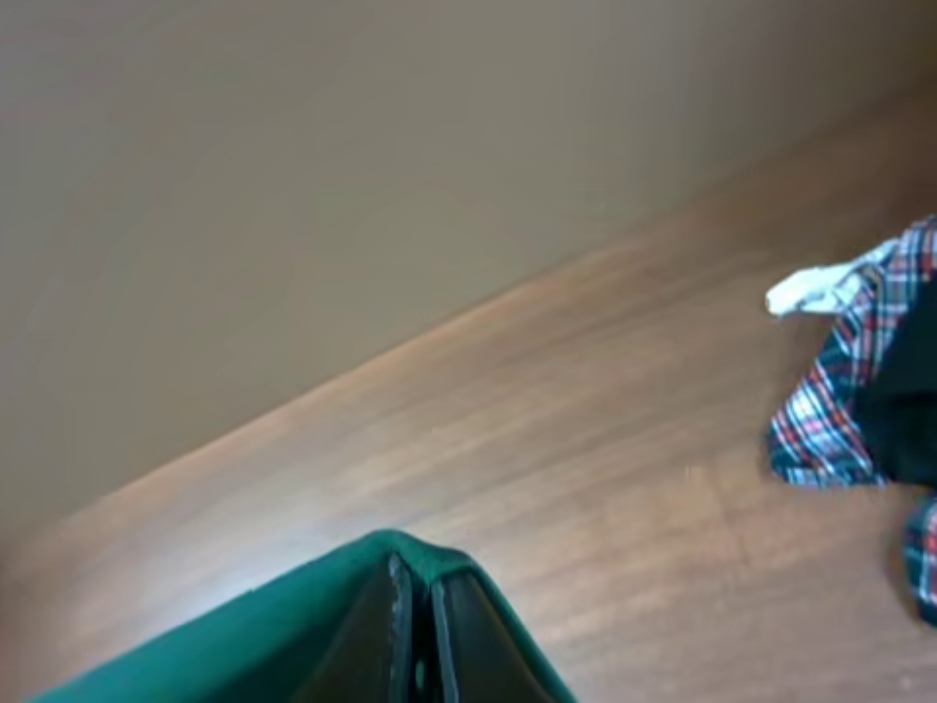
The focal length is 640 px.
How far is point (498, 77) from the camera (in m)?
0.527
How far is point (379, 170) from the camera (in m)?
0.576
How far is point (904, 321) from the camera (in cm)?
46.1
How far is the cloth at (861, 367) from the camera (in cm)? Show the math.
Actual size ≈ 22.8 cm
Edges: (813, 485), (922, 222)
Size in the image = √((922 - 813)² + (485 - 222)²) = 285 px
Distance = focal length × actual size / size in the image = 640 × 22.8 / 285 = 51.2 cm
